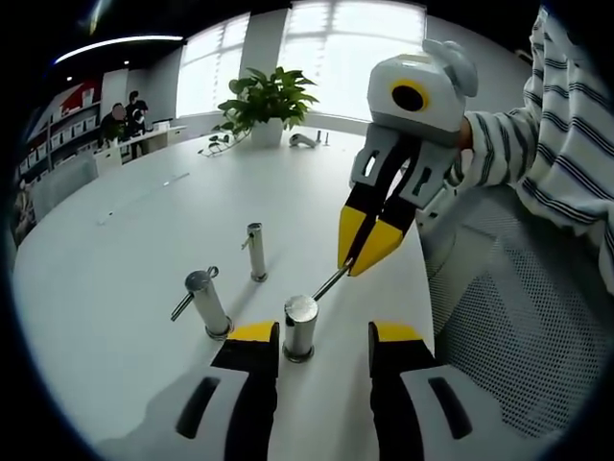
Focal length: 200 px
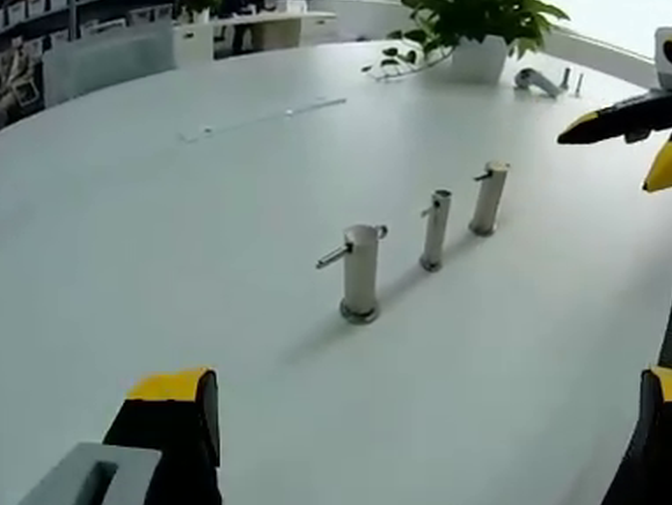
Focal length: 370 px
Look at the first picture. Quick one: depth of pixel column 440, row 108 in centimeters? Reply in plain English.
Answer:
I'd say 9.6 cm.
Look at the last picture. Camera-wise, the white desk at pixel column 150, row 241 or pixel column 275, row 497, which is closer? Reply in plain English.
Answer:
Pixel column 275, row 497, by the look of it.
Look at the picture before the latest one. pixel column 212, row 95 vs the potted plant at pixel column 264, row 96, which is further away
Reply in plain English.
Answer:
Pixel column 212, row 95 is more distant.
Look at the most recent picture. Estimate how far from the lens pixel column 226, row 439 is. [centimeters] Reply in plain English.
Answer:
About 17.8 cm from the camera.
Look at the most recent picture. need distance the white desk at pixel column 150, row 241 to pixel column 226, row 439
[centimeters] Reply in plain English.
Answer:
I get 19.9 cm.
